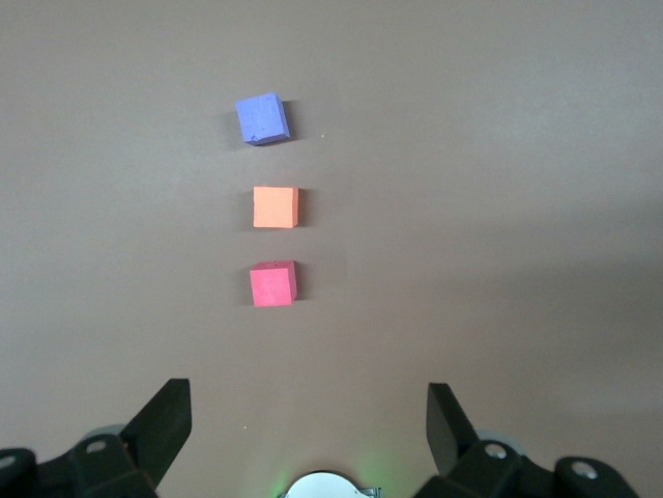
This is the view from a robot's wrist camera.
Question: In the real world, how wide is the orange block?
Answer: roughly 6.4 centimeters

